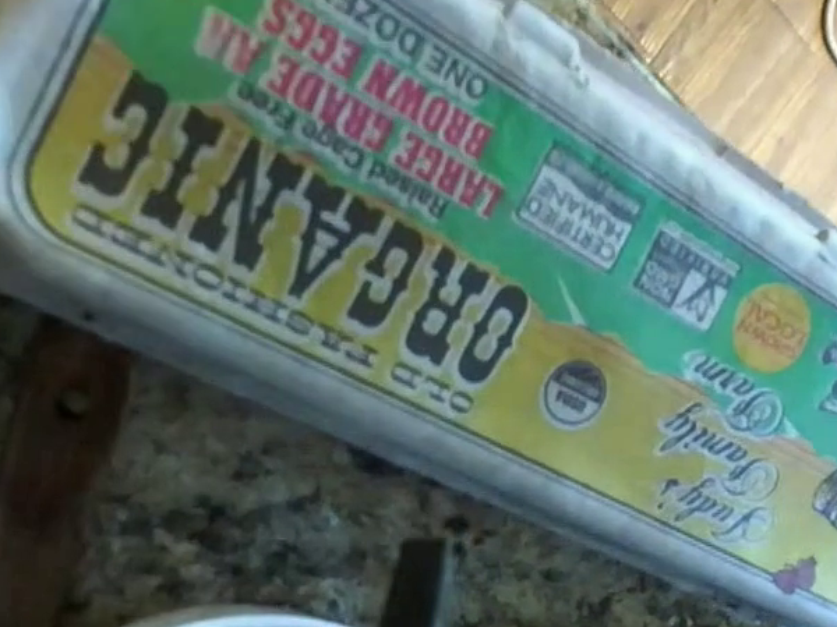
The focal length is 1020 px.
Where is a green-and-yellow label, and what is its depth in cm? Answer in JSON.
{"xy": [296, 162], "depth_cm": 19.3}
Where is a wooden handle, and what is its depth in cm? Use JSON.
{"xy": [73, 367], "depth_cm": 23.2}
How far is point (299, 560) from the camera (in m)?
0.29
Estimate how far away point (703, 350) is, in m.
0.24
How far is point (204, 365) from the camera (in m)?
0.21
